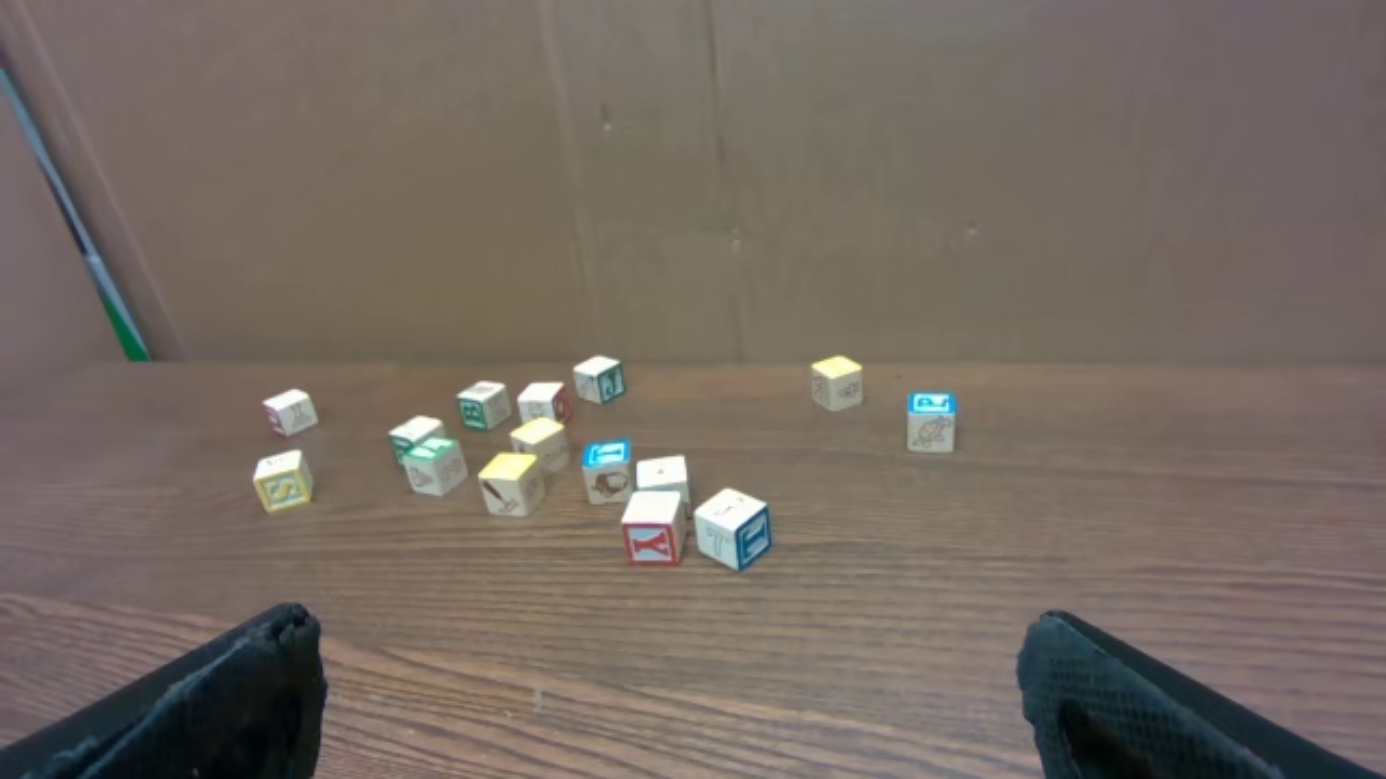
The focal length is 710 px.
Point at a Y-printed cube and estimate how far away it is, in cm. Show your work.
Pixel: (733, 516)
Edges: (733, 490), (733, 568)
Apparent span = 568 - 490 = 78 px
Real span ≈ 4.3 cm
Distance = focal length × real span / apparent span = 710 × 4.3 / 78 = 39.1 cm
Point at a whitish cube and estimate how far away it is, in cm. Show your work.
Pixel: (609, 479)
Edges: (607, 442), (607, 503)
Apparent span = 503 - 442 = 61 px
Real span ≈ 4.0 cm
Distance = focal length × real span / apparent span = 710 × 4.0 / 61 = 46.6 cm
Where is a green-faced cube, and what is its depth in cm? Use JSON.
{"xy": [484, 401], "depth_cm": 57.5}
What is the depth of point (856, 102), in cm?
53.3
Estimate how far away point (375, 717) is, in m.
0.328
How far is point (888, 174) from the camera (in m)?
0.549
